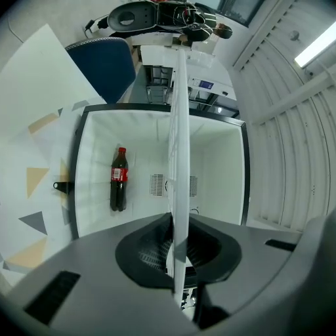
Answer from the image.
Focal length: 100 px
Prompt: Is the point at (143, 137) nearer to the point the photo was taken from than the point at (115, 92)? Answer yes or no.
Response: yes

Prompt: From where the camera stands, is the point at (214, 86) or the point at (234, 106) closer?
Response: The closer one is the point at (214, 86).

Prompt: For this image, determine the depth of the point at (92, 226). In mm, please. A rough figure will do.
Response: I'd estimate 228 millimetres.

Prompt: Give the depth of the point at (106, 212) relative to the camera. In mm, please. A rough figure will do.
Response: 308 millimetres from the camera.

Prompt: So how far is the point at (115, 92) from the point at (92, 226) (mm)? A rough figure will do.
Response: Approximately 621 millimetres.

Prompt: Work out how far the point at (180, 214) is from the camera's viewpoint. In mm, please. A rough figure will do.
Response: Around 76 millimetres.

